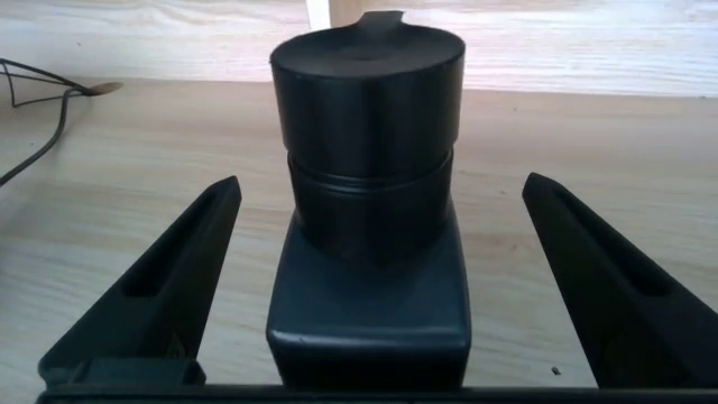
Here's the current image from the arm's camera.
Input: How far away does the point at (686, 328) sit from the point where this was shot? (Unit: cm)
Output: 6.6
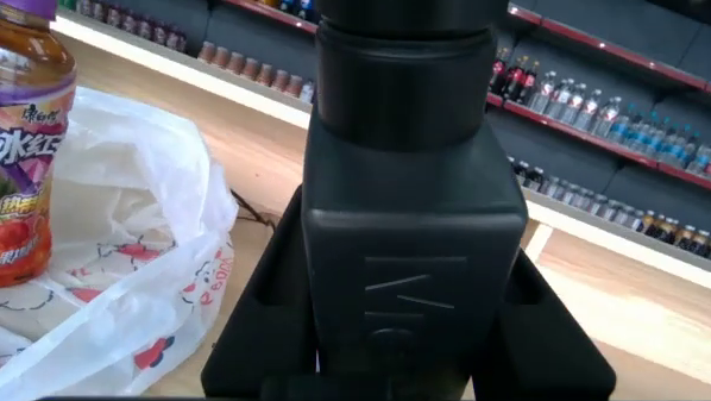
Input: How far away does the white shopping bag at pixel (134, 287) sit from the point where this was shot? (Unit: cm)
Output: 24.3
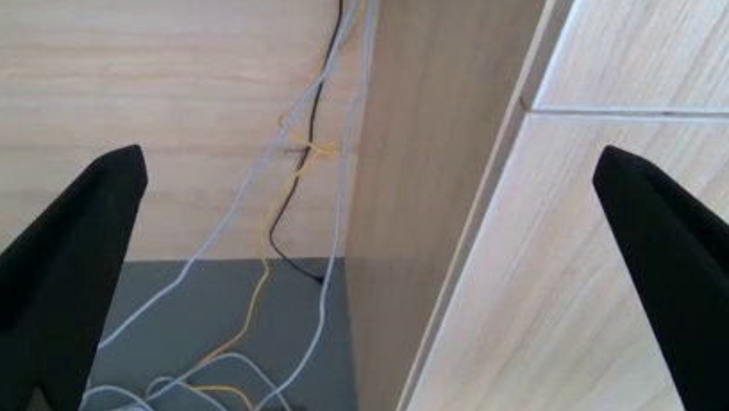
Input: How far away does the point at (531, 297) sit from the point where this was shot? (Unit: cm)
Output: 52.9
